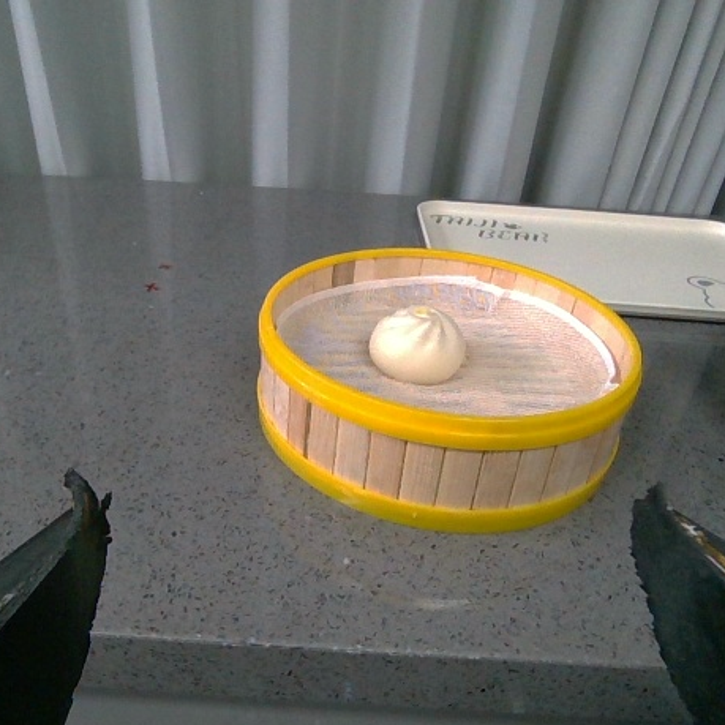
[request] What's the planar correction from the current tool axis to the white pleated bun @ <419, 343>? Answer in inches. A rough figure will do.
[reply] The gripper should go 2 in right and 4 in down.
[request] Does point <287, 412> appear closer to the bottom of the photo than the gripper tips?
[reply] No.
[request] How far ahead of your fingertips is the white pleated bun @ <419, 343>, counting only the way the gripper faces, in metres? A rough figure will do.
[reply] About 0.25 m along the axis.
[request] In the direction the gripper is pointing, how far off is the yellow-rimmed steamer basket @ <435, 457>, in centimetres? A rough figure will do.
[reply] The yellow-rimmed steamer basket @ <435, 457>: 16 cm.
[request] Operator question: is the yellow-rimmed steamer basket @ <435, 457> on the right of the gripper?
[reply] Yes
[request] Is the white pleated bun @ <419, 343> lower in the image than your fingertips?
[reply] No.
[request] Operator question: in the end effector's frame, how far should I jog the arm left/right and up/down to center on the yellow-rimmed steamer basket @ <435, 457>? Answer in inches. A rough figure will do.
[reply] Shift 2 in right and 4 in down.
